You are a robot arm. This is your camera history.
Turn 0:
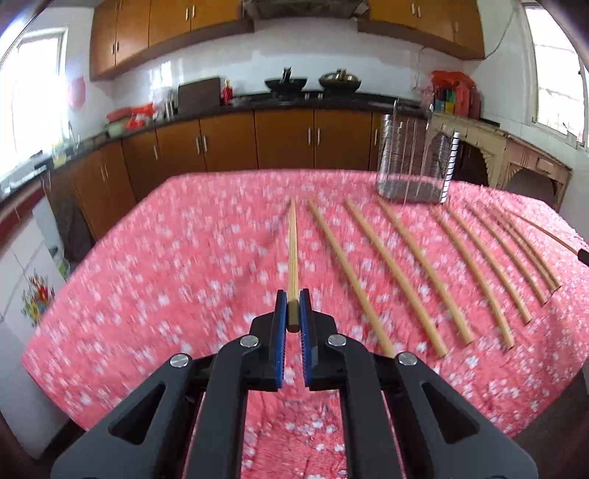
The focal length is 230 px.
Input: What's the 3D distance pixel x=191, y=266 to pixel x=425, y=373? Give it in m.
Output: Going straight from pixel x=191, y=266 to pixel x=425, y=373 covers 0.224 meters.
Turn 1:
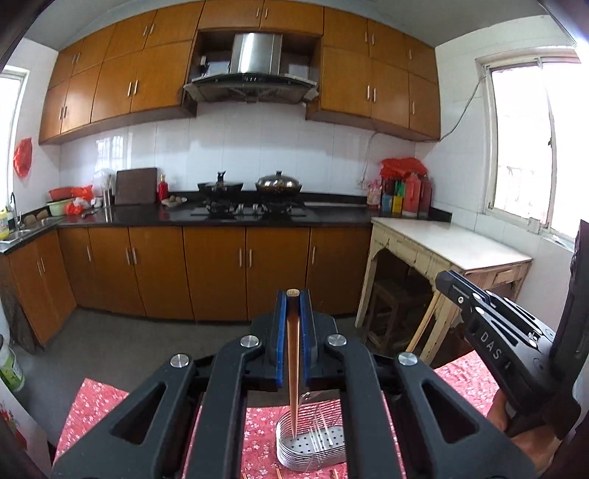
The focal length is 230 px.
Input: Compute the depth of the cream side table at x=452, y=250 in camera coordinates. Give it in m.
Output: In camera coordinates, the cream side table at x=452, y=250 has a depth of 0.781 meters.
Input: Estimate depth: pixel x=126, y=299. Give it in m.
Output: From the lens, pixel x=126, y=299 is about 1.215 meters away.
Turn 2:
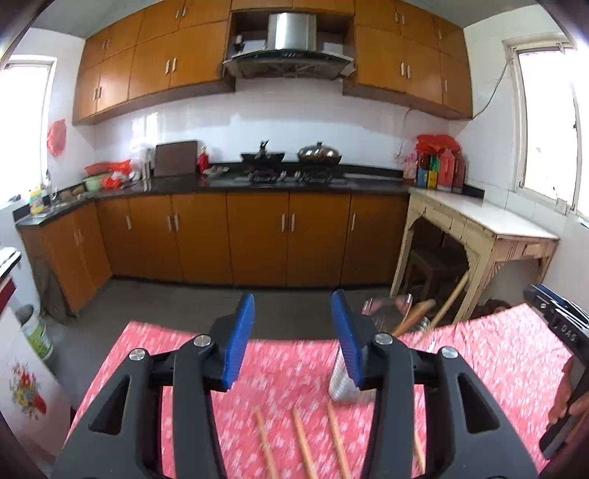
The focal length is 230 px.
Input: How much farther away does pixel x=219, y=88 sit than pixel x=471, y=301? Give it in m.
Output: Relative to the camera, pixel x=219, y=88 is deeper than pixel x=471, y=301 by 0.658 meters.
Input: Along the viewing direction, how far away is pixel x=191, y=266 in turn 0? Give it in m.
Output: The distance between the lens and pixel x=191, y=266 in turn 0 is 0.220 meters.
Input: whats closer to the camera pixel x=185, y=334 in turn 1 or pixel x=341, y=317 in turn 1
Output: Comparing how far pixel x=185, y=334 in turn 1 and pixel x=341, y=317 in turn 1 are from the camera, the nearer is pixel x=185, y=334 in turn 1.
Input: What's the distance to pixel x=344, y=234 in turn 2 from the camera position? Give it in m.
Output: The camera is separated from pixel x=344, y=234 in turn 2 by 1.395 meters.
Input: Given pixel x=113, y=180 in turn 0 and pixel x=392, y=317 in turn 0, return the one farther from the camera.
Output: Between pixel x=113, y=180 in turn 0 and pixel x=392, y=317 in turn 0, the one lying at greater depth is pixel x=113, y=180 in turn 0.
